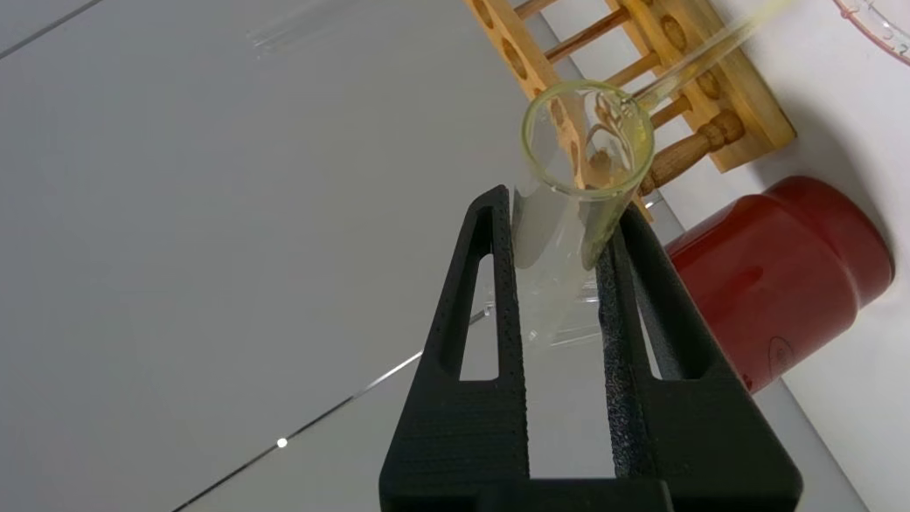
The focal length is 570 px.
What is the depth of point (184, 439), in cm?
45.9
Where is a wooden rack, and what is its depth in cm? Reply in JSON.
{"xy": [661, 6], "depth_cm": 27.4}
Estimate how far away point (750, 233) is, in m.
0.254
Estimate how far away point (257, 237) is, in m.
0.469
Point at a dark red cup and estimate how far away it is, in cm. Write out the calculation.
Location: (781, 262)
Edge pixels: (740, 199), (831, 338)
Apparent size = √((831 - 740)² + (338 - 199)²) = 166 px
True size ≈ 7.4 cm
Depth = focal length × true size / apparent size = 570 × 7.4 / 166 = 25.4 cm
